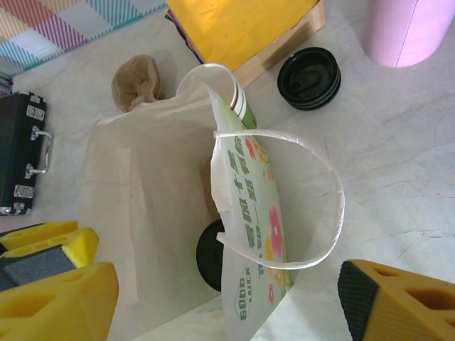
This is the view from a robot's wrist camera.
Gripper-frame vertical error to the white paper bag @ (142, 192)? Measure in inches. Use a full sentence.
The gripper's vertical error to the white paper bag @ (142, 192), expressed in its own frame, is 3.2 in down.

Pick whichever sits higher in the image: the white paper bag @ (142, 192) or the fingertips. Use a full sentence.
In the image, the white paper bag @ (142, 192) appears higher than the fingertips.

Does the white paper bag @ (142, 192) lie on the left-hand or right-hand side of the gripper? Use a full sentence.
To grasp the white paper bag @ (142, 192), the jaws have to slide left.

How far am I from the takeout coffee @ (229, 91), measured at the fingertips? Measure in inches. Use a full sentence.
The takeout coffee @ (229, 91) lies roughly 11.3 in from the fingertips.

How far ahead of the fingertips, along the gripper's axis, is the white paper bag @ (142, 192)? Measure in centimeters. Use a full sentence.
The fingertips would draw level with the white paper bag @ (142, 192) after a forward move of 19.3 cm.

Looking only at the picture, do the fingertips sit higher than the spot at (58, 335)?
Yes.

